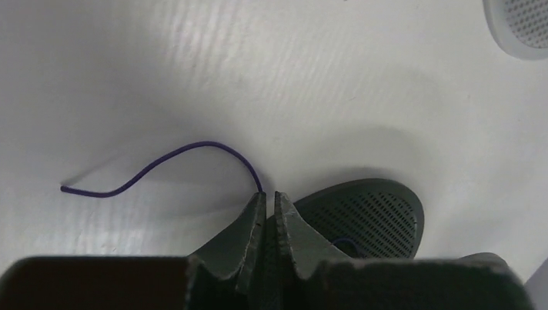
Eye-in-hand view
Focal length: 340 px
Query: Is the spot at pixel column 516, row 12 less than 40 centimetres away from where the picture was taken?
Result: yes
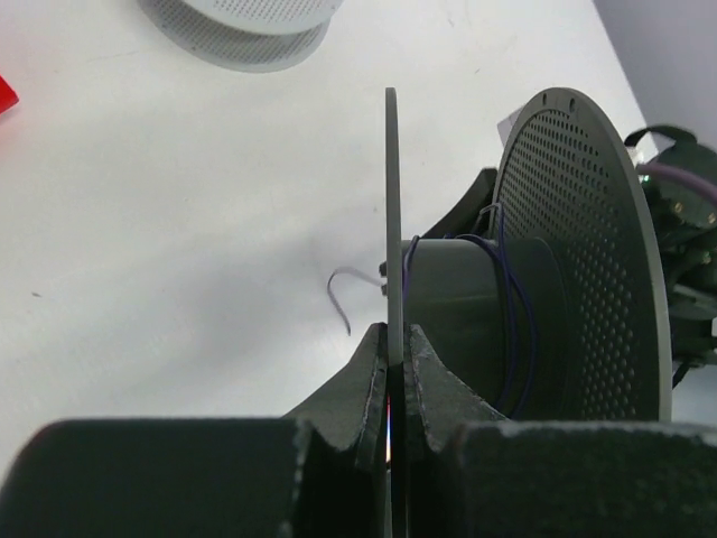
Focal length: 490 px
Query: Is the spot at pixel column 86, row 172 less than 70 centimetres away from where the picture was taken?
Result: yes
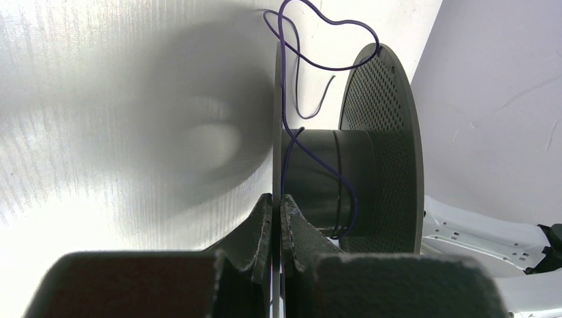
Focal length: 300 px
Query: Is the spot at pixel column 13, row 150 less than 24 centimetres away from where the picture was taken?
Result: yes
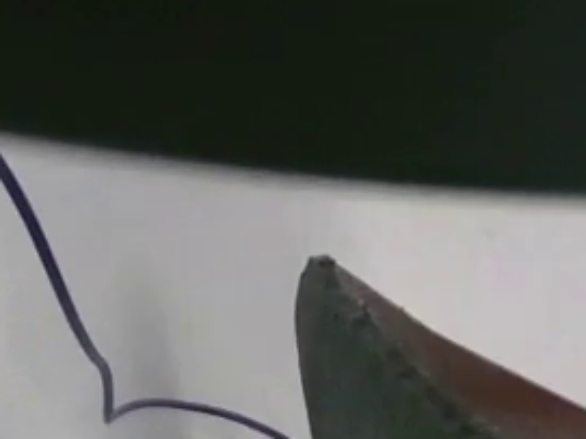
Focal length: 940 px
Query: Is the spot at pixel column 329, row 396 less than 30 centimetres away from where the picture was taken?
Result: yes
